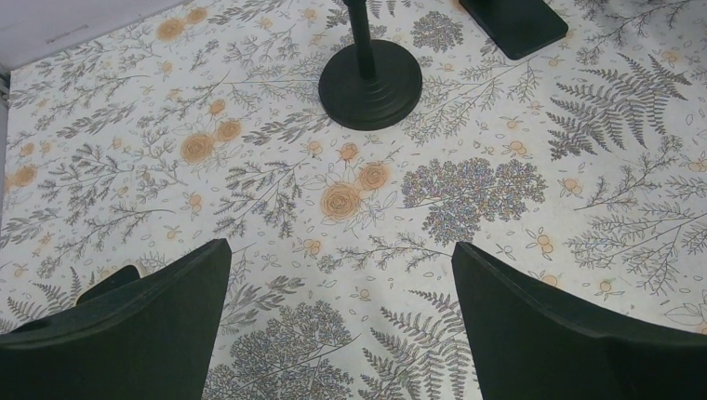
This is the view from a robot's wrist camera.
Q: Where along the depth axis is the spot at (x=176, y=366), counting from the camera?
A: 0.102 metres
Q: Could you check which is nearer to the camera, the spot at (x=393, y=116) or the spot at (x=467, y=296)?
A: the spot at (x=467, y=296)
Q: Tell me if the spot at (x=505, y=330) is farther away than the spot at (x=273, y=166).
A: no
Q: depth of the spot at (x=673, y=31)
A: 0.409 metres
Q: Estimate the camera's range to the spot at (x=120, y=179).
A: 0.446 metres
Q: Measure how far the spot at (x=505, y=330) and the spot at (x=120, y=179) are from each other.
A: 0.462 metres
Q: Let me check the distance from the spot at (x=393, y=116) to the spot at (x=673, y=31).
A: 0.300 metres
